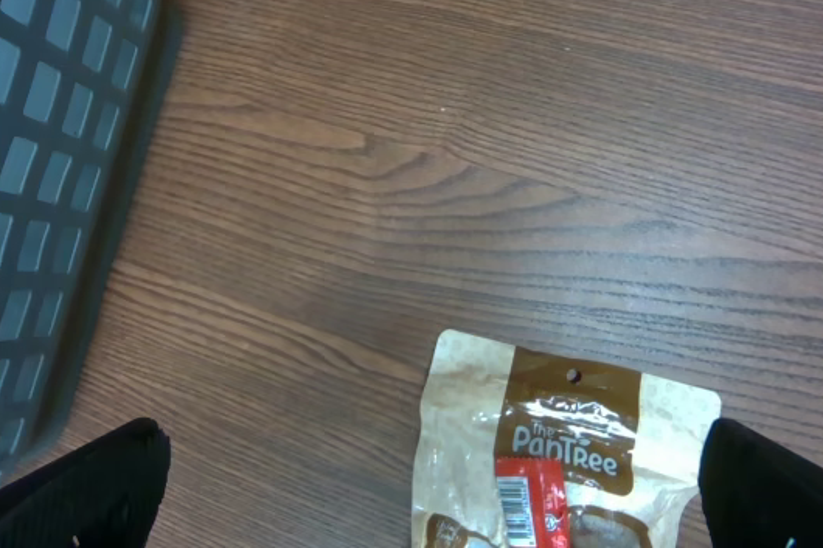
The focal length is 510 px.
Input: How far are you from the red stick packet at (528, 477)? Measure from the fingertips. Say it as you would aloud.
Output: seven inches
